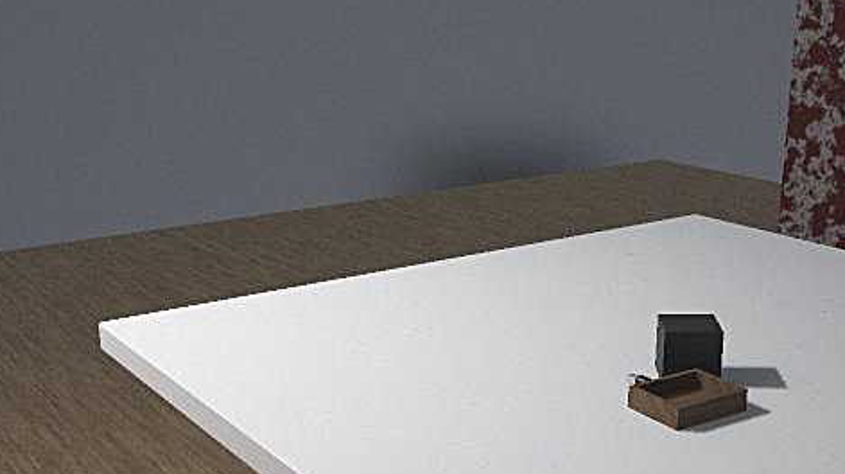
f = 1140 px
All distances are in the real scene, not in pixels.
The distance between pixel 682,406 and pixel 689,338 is 10 centimetres.
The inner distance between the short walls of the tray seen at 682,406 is 7 centimetres.
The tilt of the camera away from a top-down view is 76 deg.
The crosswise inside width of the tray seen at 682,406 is 5 centimetres.
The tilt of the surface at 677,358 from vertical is 0 deg.
